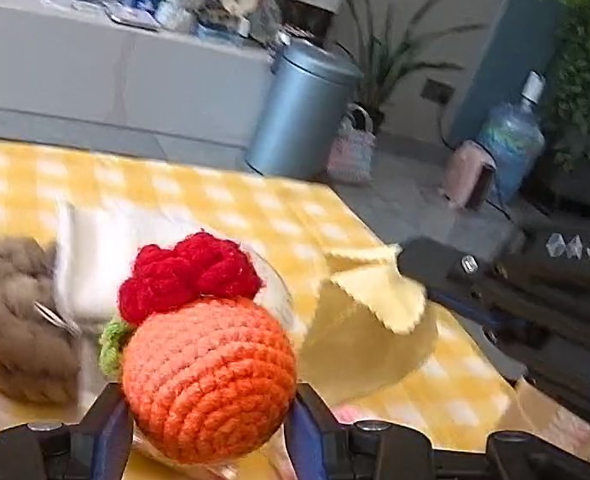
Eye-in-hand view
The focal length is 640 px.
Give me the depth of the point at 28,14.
1.5 m
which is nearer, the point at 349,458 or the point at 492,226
the point at 349,458
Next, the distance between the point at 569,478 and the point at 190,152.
1.8 m
